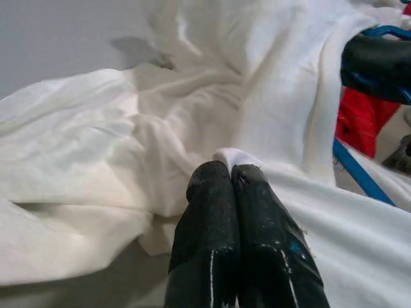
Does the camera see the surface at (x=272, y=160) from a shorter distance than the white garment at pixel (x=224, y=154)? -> no
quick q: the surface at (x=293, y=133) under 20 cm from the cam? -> yes
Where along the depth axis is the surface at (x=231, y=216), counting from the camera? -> 6 cm
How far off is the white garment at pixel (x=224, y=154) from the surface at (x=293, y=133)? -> 5 cm
